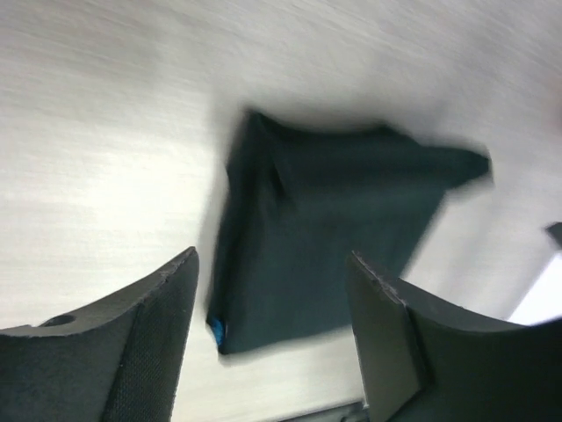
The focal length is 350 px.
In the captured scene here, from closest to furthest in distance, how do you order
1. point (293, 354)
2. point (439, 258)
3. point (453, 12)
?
point (453, 12) < point (293, 354) < point (439, 258)

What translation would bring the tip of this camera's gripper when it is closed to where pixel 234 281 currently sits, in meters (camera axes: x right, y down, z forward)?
(-0.039, 0.043, 0.159)

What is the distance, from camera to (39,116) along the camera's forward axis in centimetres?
21.1

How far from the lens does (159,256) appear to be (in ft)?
0.960

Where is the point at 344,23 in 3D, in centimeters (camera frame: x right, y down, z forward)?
(4.8, -14.6, 26.3)

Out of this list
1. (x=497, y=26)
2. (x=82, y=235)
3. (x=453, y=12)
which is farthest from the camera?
(x=497, y=26)

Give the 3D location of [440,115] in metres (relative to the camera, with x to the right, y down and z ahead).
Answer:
(0.162, -0.099, 0.350)

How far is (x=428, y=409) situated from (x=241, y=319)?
26.5 centimetres

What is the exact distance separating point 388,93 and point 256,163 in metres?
0.139

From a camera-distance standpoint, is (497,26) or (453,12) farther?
(497,26)

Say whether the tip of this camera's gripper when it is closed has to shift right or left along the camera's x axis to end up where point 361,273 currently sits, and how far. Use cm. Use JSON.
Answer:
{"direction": "right", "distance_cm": 3.1}

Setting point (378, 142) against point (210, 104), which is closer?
point (210, 104)

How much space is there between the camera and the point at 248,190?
28.5cm

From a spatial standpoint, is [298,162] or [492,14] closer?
[298,162]

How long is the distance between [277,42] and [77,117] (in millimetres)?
145

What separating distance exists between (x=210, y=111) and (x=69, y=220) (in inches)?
5.08

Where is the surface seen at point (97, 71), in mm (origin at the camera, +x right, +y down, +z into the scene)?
(-114, -88, 212)

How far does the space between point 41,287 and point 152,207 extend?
0.104m

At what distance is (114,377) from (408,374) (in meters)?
0.065

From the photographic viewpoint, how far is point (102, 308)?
0.084m

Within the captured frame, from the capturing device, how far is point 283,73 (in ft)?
0.858

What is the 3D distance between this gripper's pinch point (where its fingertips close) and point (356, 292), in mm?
40

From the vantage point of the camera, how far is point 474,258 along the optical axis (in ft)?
1.713

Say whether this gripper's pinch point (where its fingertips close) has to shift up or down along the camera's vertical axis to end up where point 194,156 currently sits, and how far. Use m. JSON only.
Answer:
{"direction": "up", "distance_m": 0.062}

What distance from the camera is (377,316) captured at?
10.2 cm

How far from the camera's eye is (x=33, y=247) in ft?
0.808

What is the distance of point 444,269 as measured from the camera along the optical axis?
499 mm
